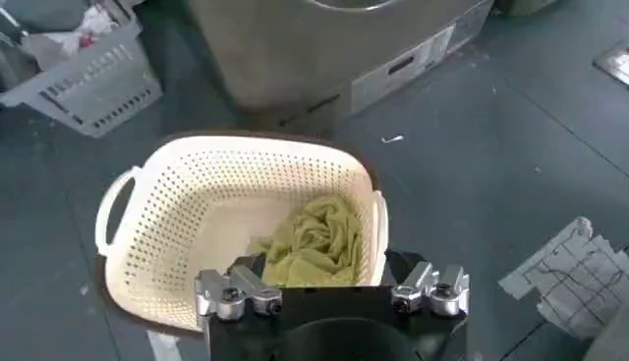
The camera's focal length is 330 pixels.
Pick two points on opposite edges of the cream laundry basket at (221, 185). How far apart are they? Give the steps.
Actual size: about 38.9 cm
Opposite edges: (100, 258), (377, 185)
Size in pixels = sqrt((377 - 100)^2 + (258 - 185)^2) = 286 px
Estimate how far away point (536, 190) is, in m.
0.664
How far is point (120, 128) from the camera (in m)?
0.776
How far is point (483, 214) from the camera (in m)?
0.653
